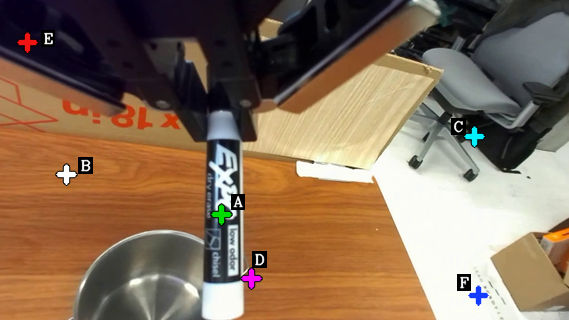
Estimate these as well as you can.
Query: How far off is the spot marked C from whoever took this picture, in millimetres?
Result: The camera is 2292 mm from the spot marked C.
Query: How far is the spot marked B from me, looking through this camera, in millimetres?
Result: The spot marked B sits about 323 mm away.
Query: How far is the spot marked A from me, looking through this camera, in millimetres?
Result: Depth: 150 mm.
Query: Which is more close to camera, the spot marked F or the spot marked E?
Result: Closer: the spot marked E
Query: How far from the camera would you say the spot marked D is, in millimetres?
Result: The spot marked D sits about 324 mm away.
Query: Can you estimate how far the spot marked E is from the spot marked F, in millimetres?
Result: Around 1665 mm.
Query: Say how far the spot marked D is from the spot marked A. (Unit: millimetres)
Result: The distance is about 195 mm.
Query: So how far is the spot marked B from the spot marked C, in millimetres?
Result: Best guess: 2455 mm.
